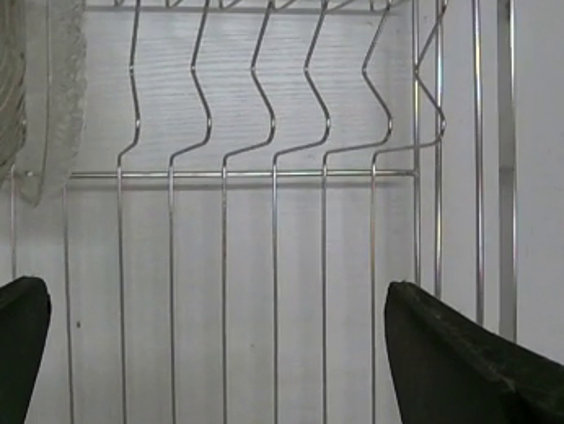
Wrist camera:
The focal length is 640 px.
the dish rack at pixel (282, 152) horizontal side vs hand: Right.
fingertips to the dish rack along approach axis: 8 inches.
